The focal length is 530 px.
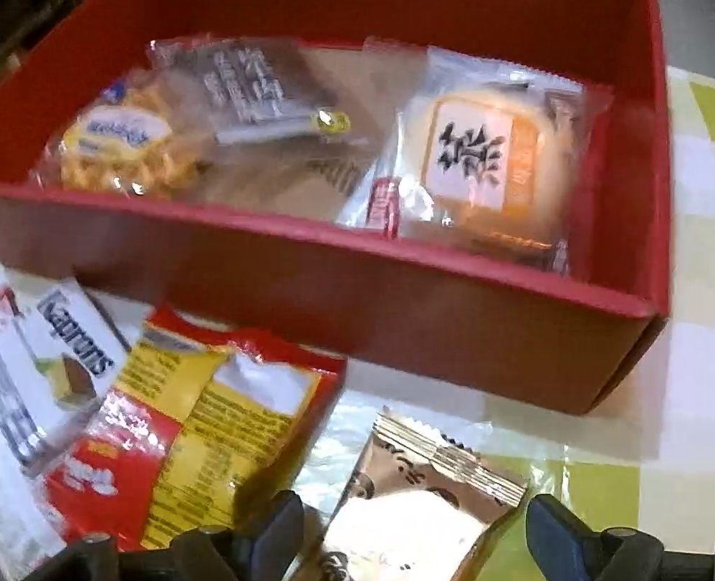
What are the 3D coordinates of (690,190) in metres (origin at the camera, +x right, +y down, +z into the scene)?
(0.145, -0.050, 0.202)

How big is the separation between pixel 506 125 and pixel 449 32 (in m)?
0.131

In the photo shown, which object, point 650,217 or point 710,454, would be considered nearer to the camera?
point 650,217

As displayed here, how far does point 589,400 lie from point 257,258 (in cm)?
10.4

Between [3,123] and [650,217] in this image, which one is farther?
[3,123]

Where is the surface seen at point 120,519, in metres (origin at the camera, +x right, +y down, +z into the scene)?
(-0.074, 0.066, 0.140)

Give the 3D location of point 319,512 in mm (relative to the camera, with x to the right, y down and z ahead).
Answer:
(-13, 68, 155)

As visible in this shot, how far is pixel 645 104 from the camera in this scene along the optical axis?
0.493 ft

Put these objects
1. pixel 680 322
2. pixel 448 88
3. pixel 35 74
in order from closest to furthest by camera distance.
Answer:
pixel 680 322, pixel 448 88, pixel 35 74

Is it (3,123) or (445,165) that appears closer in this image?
(445,165)

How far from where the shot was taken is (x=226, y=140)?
0.200 m

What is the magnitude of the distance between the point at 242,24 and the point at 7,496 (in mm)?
270

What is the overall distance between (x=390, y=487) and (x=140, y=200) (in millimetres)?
110

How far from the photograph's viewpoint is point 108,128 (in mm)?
219

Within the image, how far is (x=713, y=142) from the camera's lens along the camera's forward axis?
21.8 cm

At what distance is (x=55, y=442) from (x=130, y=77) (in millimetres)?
181

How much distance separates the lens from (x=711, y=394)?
6.07 inches

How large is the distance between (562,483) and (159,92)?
9.30 inches

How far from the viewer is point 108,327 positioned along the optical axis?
0.616ft

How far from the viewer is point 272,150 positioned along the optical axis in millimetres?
209

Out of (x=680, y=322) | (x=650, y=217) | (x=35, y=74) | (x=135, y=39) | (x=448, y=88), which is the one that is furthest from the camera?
(x=135, y=39)

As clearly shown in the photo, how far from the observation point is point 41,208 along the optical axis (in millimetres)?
155

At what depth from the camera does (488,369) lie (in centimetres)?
15.2
